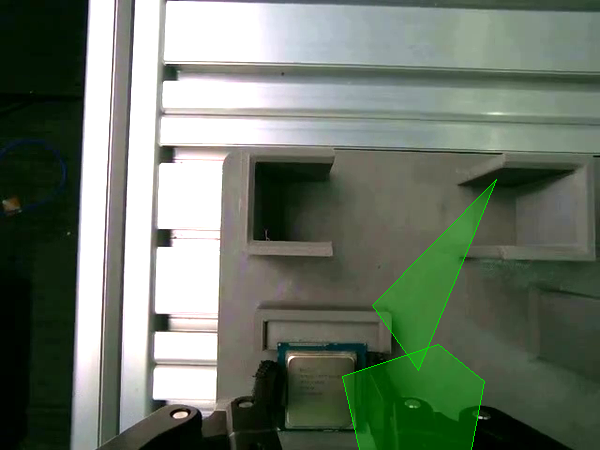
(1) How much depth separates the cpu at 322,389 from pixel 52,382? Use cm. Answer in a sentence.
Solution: The gap is 85.9 centimeters.
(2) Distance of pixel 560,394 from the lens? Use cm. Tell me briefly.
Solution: Around 16.7 centimeters.
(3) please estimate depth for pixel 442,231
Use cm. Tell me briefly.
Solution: Estimated at 17.0 centimeters.
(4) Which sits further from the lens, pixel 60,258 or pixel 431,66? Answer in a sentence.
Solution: Pixel 60,258 is the farther one.
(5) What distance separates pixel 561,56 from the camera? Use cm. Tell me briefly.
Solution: Roughly 17.9 centimeters.
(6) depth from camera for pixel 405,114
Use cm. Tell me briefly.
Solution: Maybe 18.0 centimeters.
